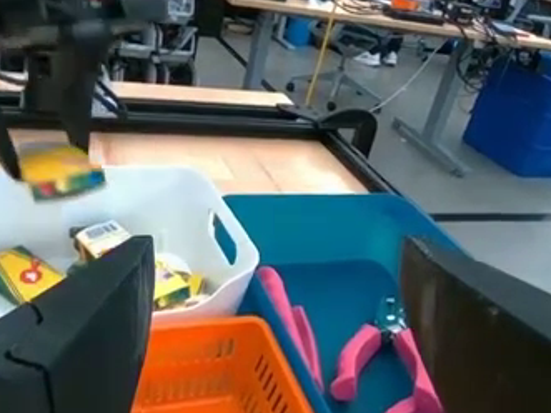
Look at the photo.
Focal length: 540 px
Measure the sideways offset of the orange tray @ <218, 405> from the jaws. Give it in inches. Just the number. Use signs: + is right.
-0.5
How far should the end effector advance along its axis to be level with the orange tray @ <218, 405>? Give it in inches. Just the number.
6.4
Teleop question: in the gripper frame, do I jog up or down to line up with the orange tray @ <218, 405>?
down
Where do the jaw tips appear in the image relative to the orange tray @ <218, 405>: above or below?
above
